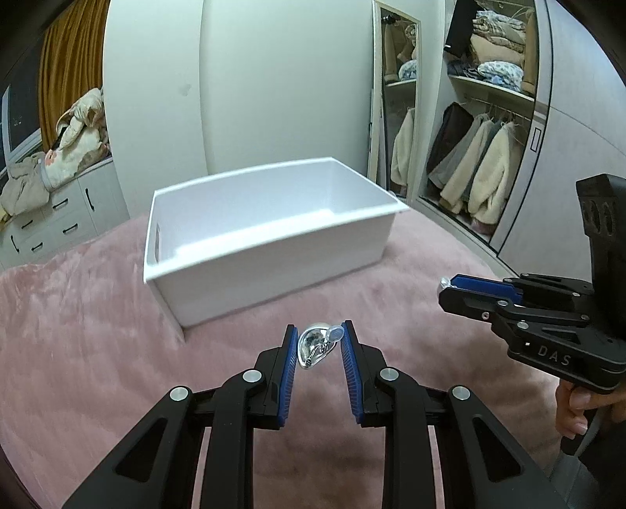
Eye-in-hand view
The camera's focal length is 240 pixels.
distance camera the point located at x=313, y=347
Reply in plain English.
The distance between the lens and the point located at x=313, y=347 is 11.4 centimetres.
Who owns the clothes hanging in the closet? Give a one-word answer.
Unknown
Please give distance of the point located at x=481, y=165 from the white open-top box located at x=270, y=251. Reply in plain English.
A straight line from the point located at x=481, y=165 to the white open-top box located at x=270, y=251 would be 154.1 centimetres long.
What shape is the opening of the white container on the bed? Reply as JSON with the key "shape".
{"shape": "rectangular"}
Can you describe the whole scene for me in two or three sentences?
A black gripper with blue pads holds a small shiny silver item above a soft pink cover, where a white container sits. On the right, a hand holds another black gripper device. In the background there are white drawers with fabric piled on top, a mustard-coloured curtain, and an open closet with hanging and folded clothes.
